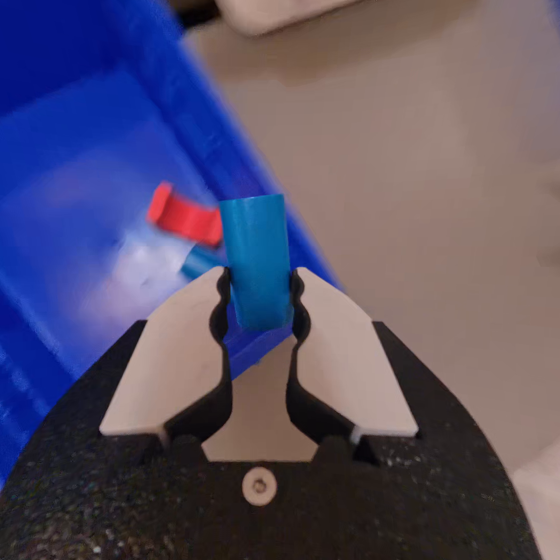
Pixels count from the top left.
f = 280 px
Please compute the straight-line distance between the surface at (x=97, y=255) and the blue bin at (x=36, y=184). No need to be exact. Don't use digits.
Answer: eight centimetres
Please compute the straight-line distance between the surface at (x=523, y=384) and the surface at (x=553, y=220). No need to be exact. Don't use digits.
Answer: twenty-one centimetres
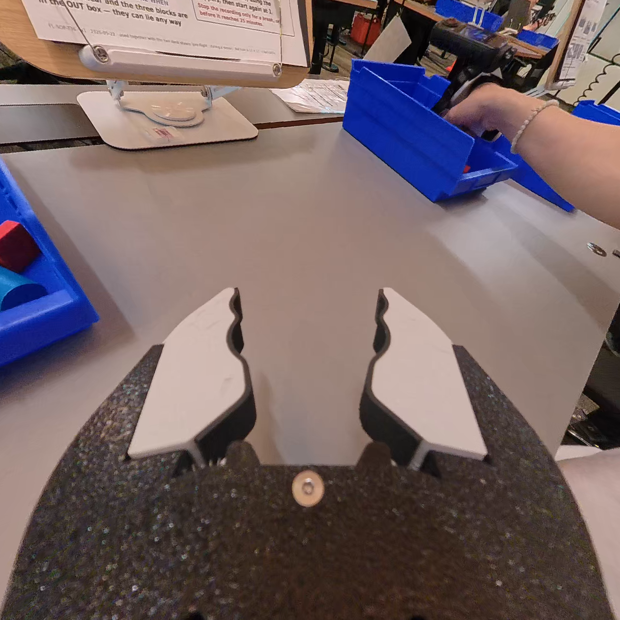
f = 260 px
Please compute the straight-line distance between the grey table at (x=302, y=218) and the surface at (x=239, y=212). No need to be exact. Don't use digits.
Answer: eight centimetres
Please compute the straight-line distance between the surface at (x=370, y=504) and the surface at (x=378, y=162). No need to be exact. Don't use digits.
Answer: fifty-five centimetres
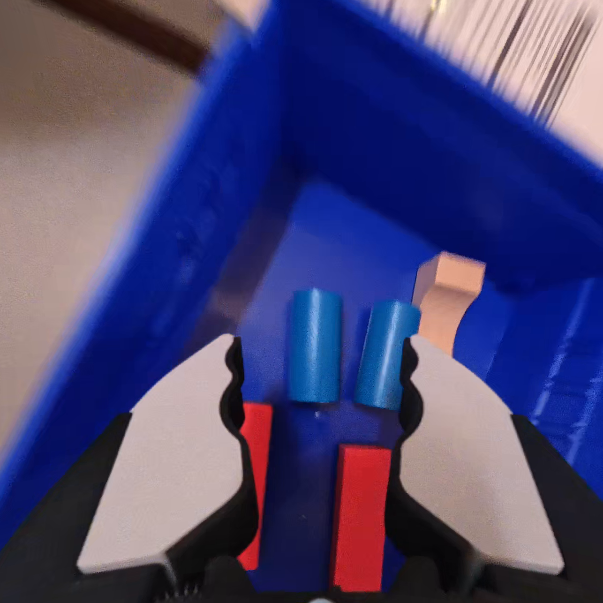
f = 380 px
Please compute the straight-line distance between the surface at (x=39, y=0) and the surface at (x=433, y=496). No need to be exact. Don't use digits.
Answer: thirty-one centimetres
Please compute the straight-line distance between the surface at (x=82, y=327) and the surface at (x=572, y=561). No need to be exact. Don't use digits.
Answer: thirteen centimetres
